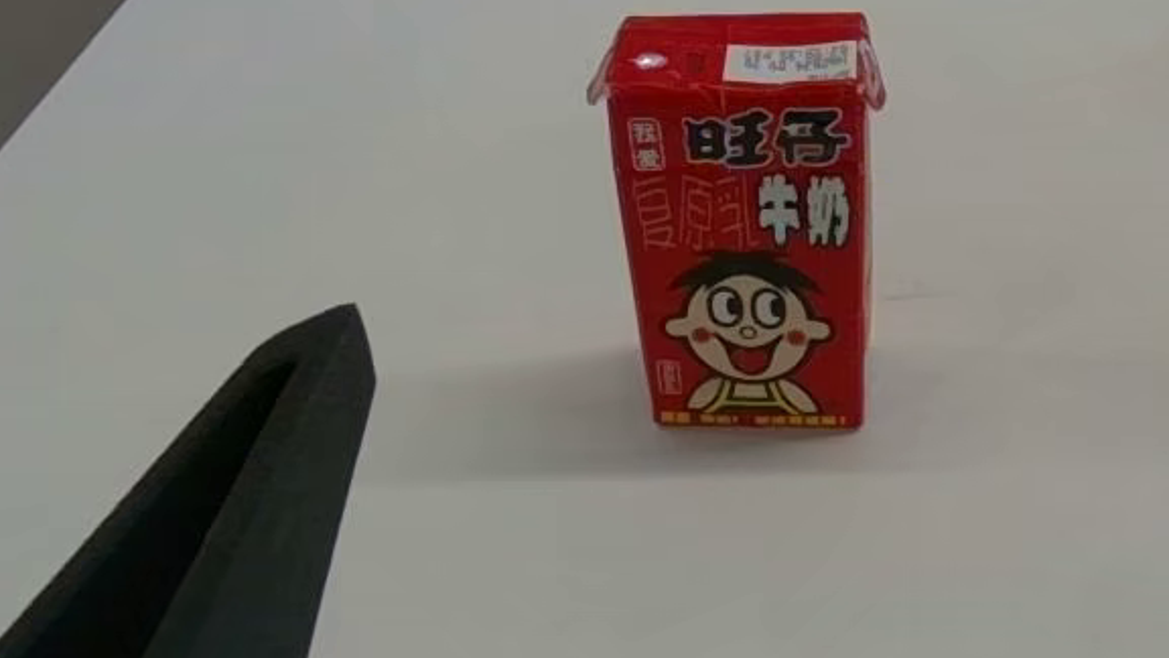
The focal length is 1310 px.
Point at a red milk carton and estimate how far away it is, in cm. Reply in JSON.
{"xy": [739, 94], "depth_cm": 24.3}
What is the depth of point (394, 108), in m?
0.42
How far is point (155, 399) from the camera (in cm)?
31.5
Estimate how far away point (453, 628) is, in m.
0.26
